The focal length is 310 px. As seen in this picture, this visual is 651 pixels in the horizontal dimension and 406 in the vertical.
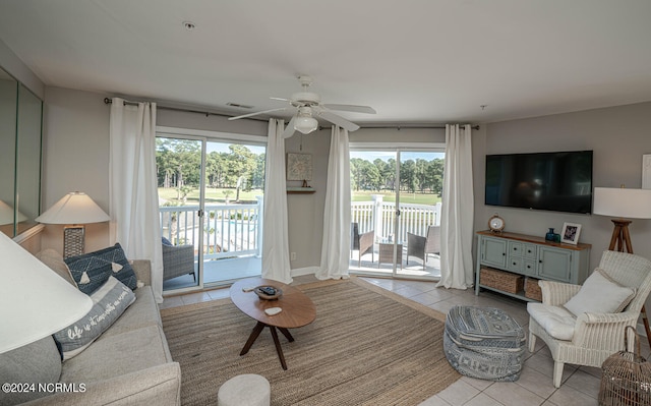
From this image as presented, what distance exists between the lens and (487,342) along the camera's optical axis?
2.45 meters

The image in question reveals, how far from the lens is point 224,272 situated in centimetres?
492

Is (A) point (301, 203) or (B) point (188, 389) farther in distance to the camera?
(A) point (301, 203)

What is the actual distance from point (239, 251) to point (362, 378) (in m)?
3.14

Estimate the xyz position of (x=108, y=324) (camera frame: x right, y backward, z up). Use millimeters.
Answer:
(-1526, -2180, -851)

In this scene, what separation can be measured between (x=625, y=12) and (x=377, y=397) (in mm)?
2792

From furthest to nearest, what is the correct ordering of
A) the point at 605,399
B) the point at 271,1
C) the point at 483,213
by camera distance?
the point at 483,213, the point at 605,399, the point at 271,1

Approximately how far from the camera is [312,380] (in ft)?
7.95

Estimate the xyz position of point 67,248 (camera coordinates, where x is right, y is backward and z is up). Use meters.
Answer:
(-2.60, -3.13, -0.46)

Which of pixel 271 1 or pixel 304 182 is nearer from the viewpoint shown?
pixel 271 1

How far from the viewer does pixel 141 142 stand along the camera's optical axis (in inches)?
146

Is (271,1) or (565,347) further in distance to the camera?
(565,347)

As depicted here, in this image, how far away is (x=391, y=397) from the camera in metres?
2.24

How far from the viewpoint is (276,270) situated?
470cm

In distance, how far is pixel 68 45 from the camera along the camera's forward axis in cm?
228

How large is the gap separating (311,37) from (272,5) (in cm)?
40

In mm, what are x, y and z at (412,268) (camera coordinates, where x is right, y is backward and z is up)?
(1453, -5180, -1087)

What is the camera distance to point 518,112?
3.97 metres

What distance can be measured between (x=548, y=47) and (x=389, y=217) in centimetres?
336

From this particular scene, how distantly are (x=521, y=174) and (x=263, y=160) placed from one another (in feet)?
12.0

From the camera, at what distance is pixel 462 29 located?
1.91 meters

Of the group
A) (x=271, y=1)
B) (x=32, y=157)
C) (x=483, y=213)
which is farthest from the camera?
(x=483, y=213)

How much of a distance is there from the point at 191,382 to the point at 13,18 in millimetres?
2703
